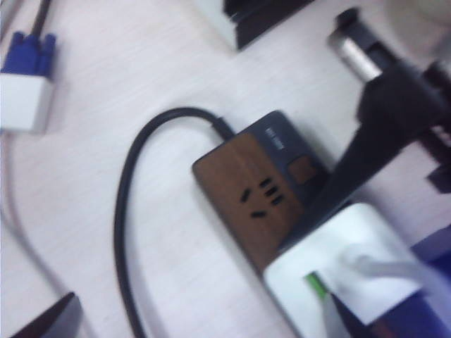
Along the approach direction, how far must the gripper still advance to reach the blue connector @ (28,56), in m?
Roughly 0.177 m
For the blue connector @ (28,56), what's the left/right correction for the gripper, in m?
0.140 m to the left
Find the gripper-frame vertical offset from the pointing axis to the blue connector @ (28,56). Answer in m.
0.038 m up
